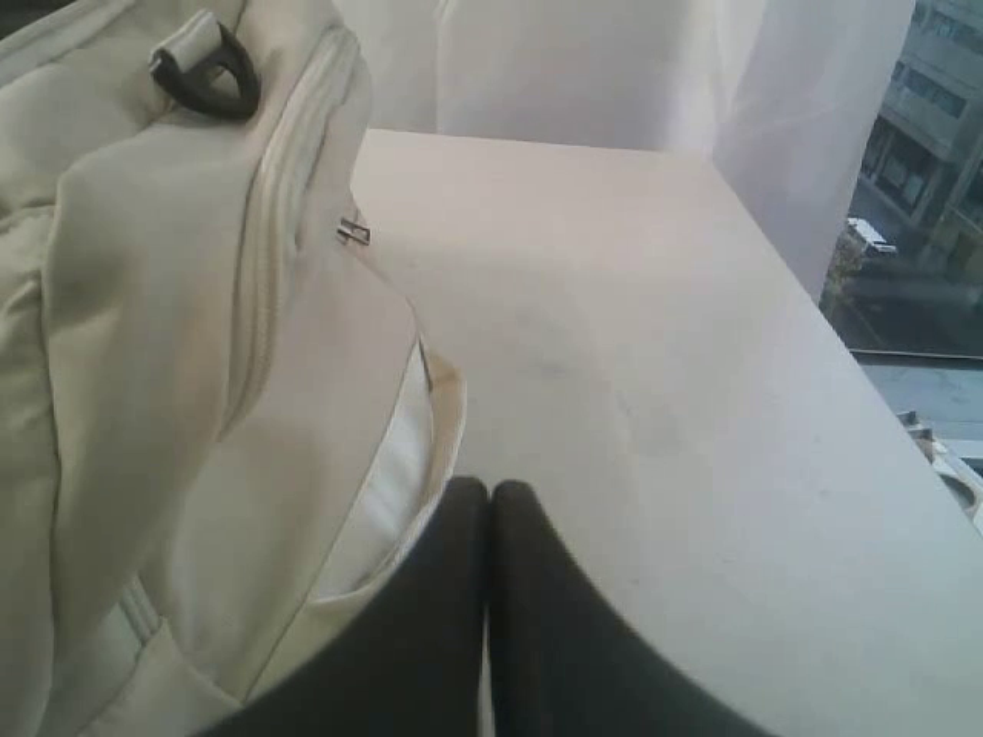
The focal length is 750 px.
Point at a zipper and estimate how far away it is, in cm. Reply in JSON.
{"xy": [292, 154], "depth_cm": 20.8}
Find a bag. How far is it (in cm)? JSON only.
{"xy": [234, 418], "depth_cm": 18.0}
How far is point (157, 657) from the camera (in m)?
0.219
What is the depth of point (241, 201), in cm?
19.3
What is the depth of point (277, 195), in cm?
19.5
